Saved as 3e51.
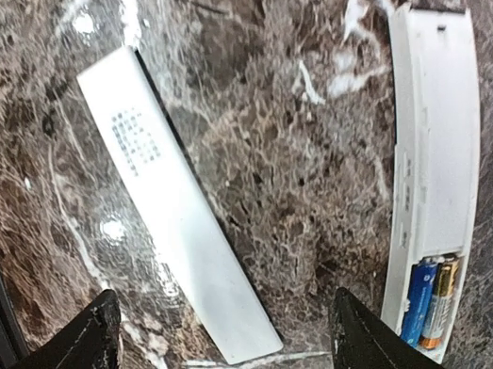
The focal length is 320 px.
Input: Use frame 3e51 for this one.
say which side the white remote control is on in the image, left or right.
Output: left
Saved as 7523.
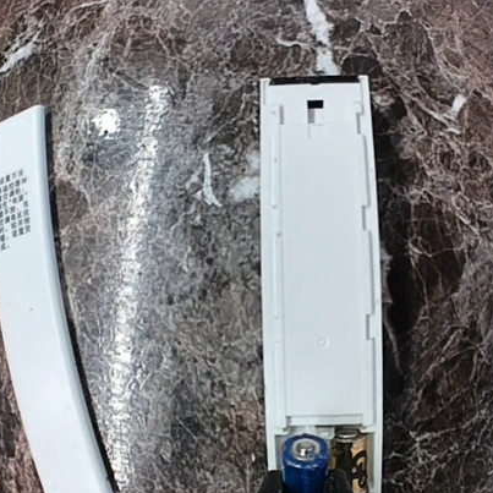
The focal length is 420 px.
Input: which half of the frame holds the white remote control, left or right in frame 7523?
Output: right
